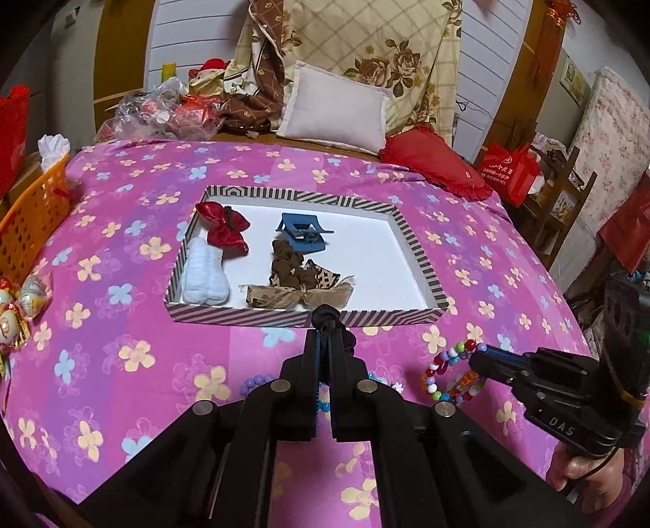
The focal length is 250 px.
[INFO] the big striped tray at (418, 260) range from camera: 359 mm
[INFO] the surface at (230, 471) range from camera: 40 mm
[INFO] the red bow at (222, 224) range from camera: 299 mm
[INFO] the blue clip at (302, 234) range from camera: 338 mm
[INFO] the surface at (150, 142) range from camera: 523 mm
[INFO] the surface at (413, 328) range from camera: 300 mm
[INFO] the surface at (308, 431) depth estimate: 66 mm
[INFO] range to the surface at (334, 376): 85 mm
